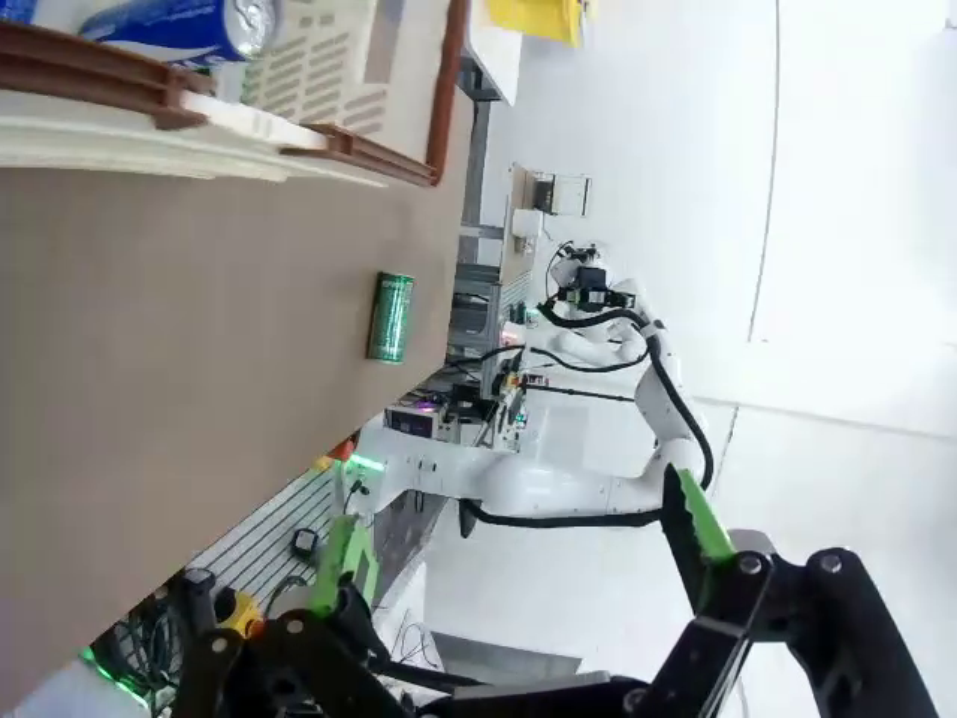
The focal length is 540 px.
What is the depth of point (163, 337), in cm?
37.7
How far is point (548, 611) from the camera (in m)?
3.749
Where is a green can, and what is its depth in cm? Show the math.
Location: (394, 287)
Opposite edges: (384, 362), (397, 273)
Size in the image = √((397 − 384)² + (362 − 273)²) = 90 px
Actual size ≈ 13.0 cm
Distance from the camera = focal length × actual size / size in the image = 540 × 13.0 / 90 = 78.0 cm
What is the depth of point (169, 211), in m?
0.353
